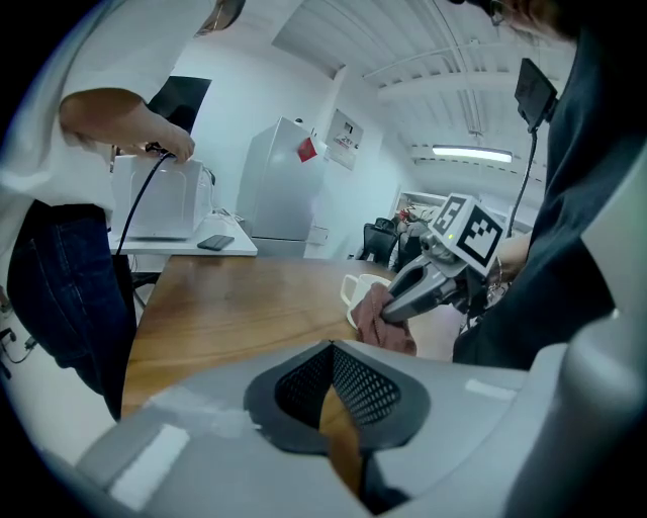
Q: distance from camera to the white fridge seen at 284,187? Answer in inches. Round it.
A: 39 in
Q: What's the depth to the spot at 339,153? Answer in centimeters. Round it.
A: 149 cm
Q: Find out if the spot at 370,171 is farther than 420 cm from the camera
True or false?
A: False
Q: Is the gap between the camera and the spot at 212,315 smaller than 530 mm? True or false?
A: True
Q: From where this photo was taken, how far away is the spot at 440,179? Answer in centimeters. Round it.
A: 244 cm
